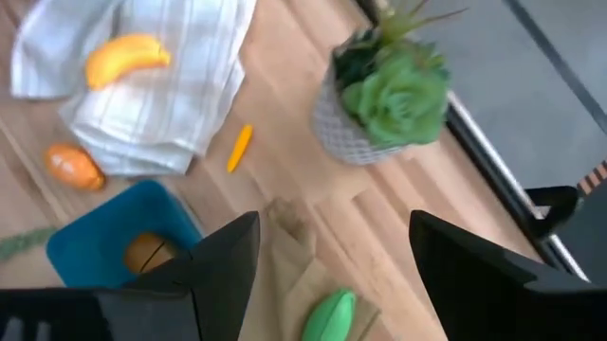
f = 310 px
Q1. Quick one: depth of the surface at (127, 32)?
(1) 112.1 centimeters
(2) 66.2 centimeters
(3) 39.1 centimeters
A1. (3) 39.1 centimeters

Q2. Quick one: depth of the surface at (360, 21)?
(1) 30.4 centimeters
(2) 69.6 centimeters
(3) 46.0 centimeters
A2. (3) 46.0 centimeters

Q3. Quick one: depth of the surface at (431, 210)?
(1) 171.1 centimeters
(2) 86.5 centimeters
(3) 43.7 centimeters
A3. (3) 43.7 centimeters

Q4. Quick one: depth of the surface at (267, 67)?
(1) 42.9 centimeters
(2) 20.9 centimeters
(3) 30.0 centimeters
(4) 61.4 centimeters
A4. (1) 42.9 centimeters

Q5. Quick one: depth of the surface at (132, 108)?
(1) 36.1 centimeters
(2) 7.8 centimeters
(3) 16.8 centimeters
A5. (1) 36.1 centimeters

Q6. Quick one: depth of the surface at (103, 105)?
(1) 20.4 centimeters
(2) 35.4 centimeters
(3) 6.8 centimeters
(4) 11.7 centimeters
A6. (2) 35.4 centimeters

